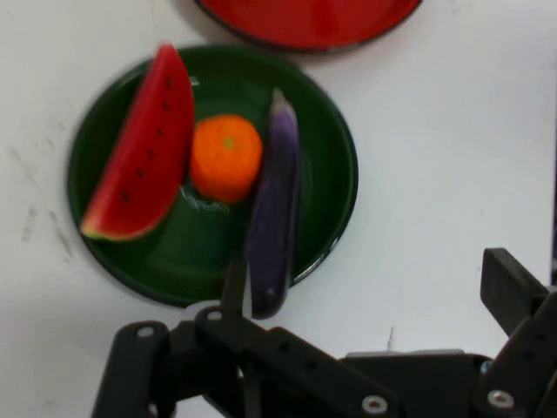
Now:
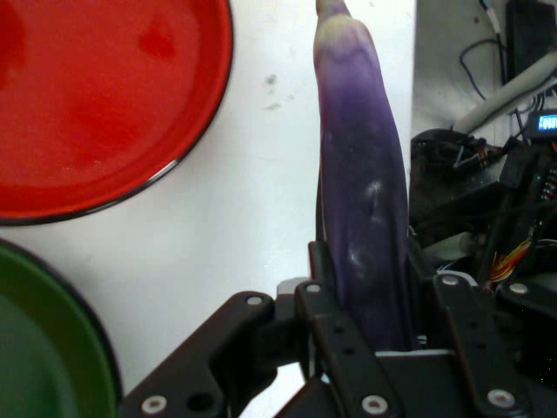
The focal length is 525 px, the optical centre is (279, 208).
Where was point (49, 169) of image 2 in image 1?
[302, 30]
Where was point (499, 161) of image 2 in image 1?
out of view
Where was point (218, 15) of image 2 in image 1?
out of view
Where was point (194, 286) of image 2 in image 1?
[395, 118]
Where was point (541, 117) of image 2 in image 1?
out of view
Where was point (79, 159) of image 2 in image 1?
[322, 26]
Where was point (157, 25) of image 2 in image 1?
out of view
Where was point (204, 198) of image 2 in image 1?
[404, 61]
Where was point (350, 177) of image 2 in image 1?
out of view
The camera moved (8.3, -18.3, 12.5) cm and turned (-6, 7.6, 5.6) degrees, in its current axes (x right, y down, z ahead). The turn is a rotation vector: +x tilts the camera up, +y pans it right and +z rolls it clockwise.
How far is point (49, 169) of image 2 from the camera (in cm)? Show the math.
Match in image 1: (302, 30)
Lens distortion: small
With the camera's turn undone = (302, 30) rotated by (6, -7.6, -5.6) degrees = (211, -33)
Parallax in y = -33 - 169 = -202 px
Pixels from centre = -33 - 208 = -241 px
Depth = (focal length · move down - pixels from centre · move ahead) / parallax = (525 · (-18.3) - (-241) · 12.5) / (-202) = (-9607.5 - (-3012.5)) / (-202) = -6595 / (-202) = 32.6 cm
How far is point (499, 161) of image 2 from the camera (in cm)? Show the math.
Match in image 1: out of view, so can't triangulate
Estimated depth ≈ 77.2 cm
